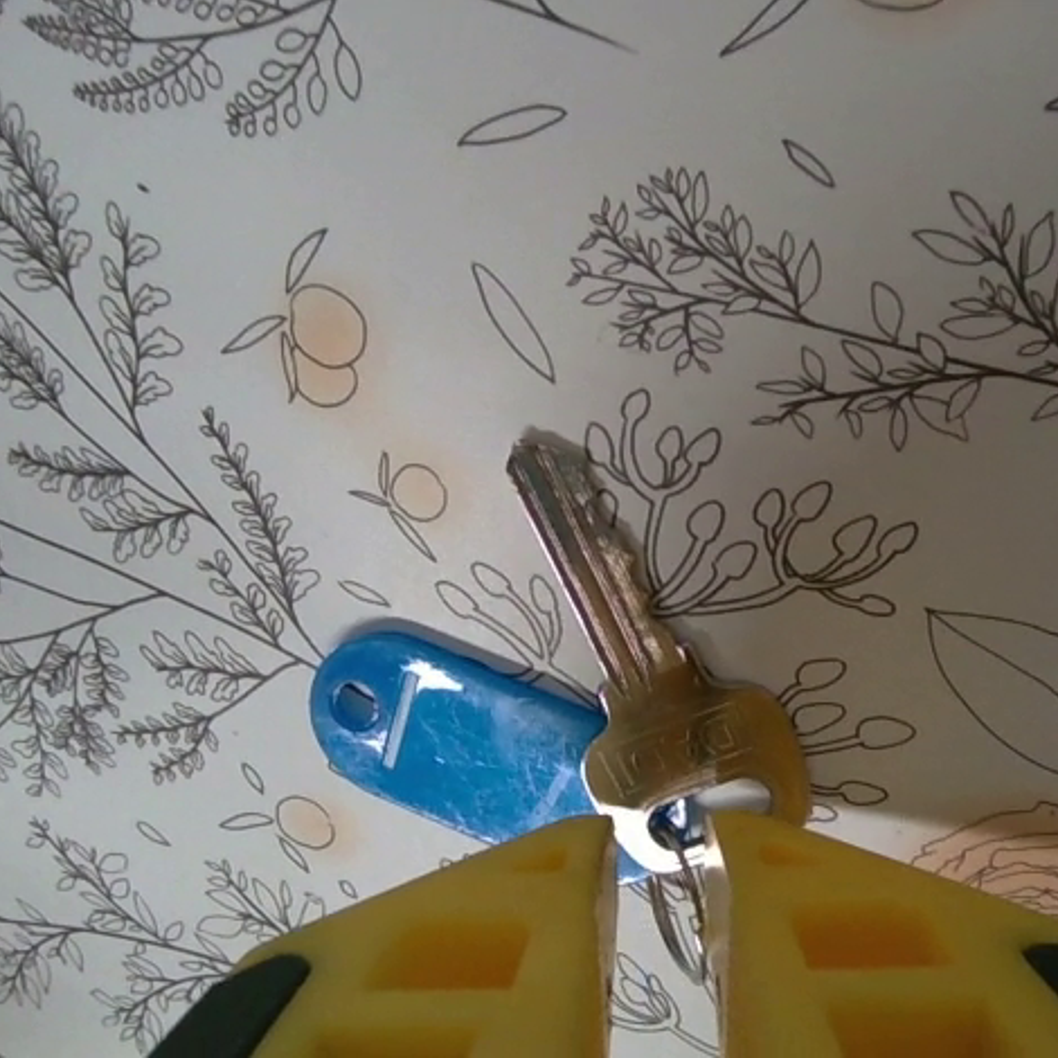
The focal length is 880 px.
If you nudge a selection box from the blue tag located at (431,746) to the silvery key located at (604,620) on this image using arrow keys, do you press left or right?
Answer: Right.
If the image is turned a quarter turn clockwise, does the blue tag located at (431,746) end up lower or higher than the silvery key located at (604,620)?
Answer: Higher.
